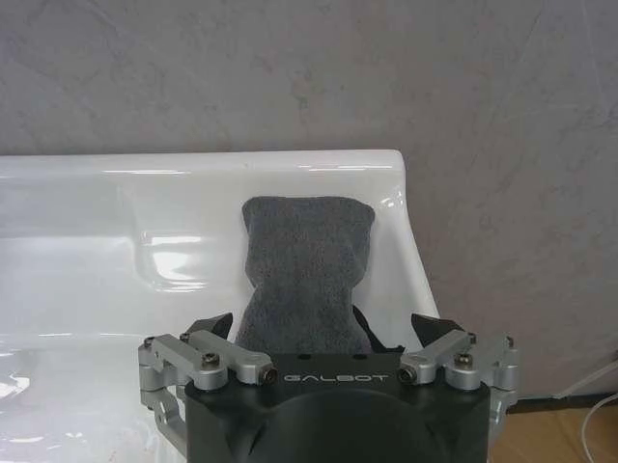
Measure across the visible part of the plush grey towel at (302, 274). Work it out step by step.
Real span ≈ 8.0 cm
Edge pixels: (246, 273), (363, 276)
Span in pixels = √((363 − 246)² + (276 − 273)²) = 117 px
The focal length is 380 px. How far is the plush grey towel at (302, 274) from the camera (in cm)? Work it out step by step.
Depth = focal length × real span ÷ span in pixels = 380 × 8.0 ÷ 117 = 26.0 cm
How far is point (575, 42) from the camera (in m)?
0.250
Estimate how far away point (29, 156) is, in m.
0.283
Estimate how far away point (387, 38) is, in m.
0.239
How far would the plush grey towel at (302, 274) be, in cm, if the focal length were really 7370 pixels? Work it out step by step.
Depth = focal length × real span ÷ span in pixels = 7370 × 8.0 ÷ 117 = 503.9 cm
